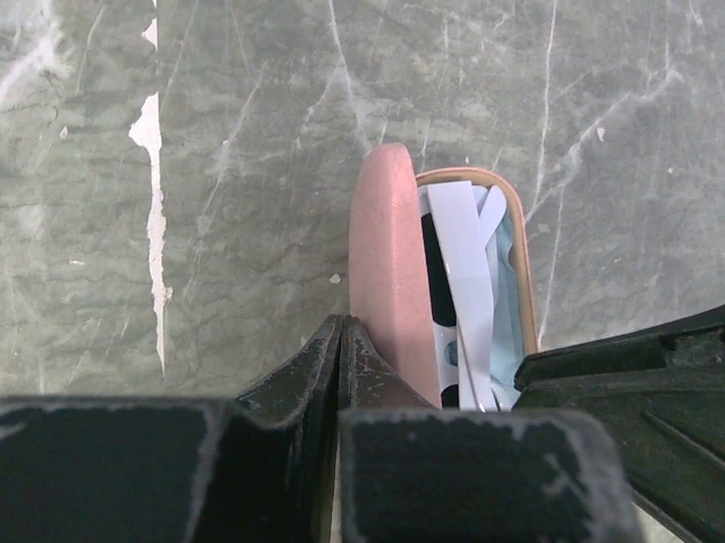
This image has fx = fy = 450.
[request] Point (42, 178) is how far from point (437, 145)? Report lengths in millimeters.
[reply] They're about 166 mm apart.
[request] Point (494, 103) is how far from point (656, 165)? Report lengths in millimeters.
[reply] They're about 150 mm apart.
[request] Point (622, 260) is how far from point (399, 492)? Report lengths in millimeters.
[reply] They're about 301 mm apart.
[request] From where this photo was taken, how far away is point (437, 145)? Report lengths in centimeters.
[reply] Its depth is about 22.1 cm.
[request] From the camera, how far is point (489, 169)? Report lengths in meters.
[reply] Point (489, 169) sits about 0.236 m away.
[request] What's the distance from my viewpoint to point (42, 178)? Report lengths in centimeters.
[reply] It's about 14.6 cm away.
